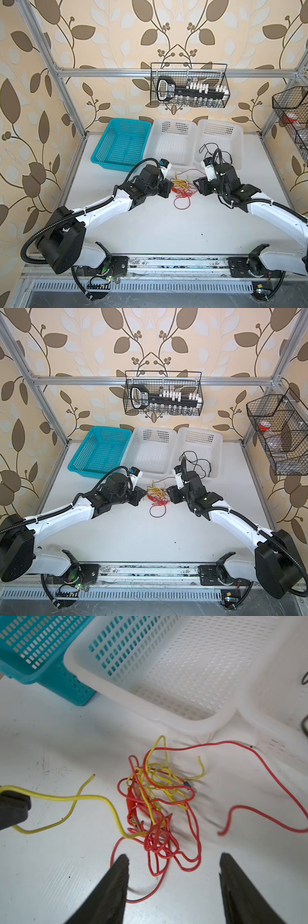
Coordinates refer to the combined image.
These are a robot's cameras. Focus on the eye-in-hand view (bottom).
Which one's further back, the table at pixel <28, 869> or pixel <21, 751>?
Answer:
pixel <21, 751>
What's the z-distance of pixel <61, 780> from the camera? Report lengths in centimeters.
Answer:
about 32.6 cm
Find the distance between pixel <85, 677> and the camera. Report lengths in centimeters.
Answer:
about 23.1 cm
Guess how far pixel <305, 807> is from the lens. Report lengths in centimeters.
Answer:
about 18.9 cm
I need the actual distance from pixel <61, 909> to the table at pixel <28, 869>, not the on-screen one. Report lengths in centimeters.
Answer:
about 8.2 cm
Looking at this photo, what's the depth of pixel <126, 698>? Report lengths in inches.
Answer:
about 7.7 in
